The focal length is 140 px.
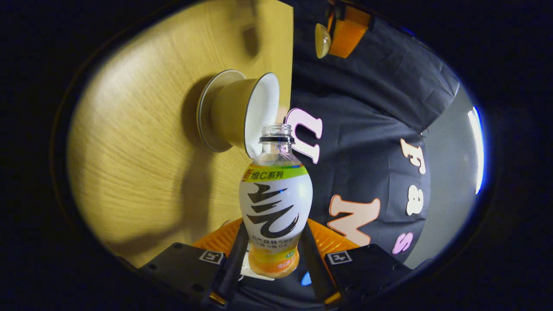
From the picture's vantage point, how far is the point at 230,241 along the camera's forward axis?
9.2 cm

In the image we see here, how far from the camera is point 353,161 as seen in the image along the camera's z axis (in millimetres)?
786

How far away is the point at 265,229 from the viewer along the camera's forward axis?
0.10 m

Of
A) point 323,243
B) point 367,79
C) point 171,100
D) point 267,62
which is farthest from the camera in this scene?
point 367,79

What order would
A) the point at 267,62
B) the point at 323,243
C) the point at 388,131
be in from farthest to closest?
the point at 388,131, the point at 267,62, the point at 323,243

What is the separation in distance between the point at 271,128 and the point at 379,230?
34.42 inches

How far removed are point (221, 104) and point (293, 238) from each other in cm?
14.4

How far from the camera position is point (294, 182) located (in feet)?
0.34

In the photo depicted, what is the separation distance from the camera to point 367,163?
0.76m

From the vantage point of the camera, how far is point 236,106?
86 millimetres

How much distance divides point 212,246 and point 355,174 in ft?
2.74

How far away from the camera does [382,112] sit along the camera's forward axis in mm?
795

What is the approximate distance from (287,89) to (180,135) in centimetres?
55.5

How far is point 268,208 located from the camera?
0.10m

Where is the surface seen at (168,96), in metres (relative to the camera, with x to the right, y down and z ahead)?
(-0.077, -0.050, 0.065)

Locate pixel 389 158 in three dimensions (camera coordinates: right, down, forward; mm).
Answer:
(813, 0, 750)

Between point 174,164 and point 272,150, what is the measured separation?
0.285 feet

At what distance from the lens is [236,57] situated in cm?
11.9

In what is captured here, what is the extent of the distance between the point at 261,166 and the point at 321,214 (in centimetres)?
66.0

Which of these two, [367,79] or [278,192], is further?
[367,79]

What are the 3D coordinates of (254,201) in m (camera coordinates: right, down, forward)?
(-0.017, 0.037, 0.099)

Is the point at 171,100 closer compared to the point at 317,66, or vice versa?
the point at 171,100

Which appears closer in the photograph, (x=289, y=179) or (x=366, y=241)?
(x=289, y=179)
